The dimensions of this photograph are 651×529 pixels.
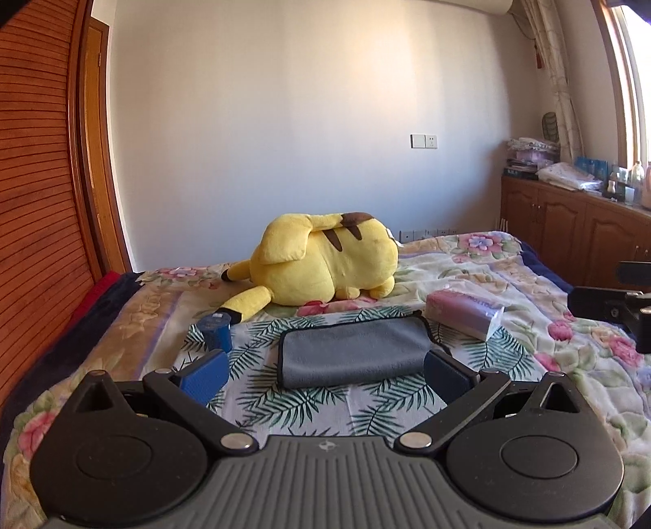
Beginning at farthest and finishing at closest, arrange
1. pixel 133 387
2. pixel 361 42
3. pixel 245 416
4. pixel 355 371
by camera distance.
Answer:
1. pixel 361 42
2. pixel 355 371
3. pixel 245 416
4. pixel 133 387

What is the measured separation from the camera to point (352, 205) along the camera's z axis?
1.738m

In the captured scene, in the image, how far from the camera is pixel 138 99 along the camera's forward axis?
1313mm

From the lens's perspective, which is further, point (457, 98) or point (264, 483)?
point (457, 98)

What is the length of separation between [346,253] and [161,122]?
4.903ft

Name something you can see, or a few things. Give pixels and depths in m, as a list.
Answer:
- grey towel (352, 350): 0.533 m
- yellow plush toy (321, 265): 0.747 m
- pink tissue pack (464, 311): 0.556 m
- leaf-print cloth (309, 400): 0.441 m
- small blue cup (215, 331): 0.528 m

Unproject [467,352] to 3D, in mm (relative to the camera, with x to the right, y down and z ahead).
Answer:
(260, 131, 515)

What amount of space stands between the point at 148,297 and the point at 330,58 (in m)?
1.544

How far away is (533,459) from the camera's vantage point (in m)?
0.046

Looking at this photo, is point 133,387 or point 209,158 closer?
point 133,387

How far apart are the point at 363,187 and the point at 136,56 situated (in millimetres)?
1713

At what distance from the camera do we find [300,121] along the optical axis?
1.517 metres

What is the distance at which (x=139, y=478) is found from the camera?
41mm

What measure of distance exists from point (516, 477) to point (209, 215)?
1.847 m

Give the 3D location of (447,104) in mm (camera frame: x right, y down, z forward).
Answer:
(729, -1089, 1519)

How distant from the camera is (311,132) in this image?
1.547 m

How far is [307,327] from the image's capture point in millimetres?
620

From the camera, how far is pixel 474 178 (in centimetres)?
170.8
